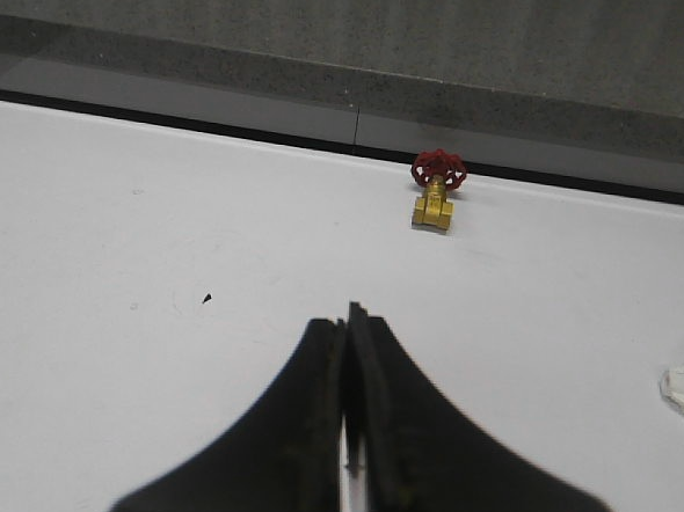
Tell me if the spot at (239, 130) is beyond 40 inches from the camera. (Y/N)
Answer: N
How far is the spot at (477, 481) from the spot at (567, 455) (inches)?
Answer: The spot at (477, 481) and the spot at (567, 455) sit about 13.1 inches from each other.
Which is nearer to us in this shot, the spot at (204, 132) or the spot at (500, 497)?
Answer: Of the spot at (204, 132) and the spot at (500, 497), the camera is closer to the spot at (500, 497).
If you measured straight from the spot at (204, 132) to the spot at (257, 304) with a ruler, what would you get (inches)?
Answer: A string stretched from the spot at (204, 132) to the spot at (257, 304) would measure 10.1 inches.
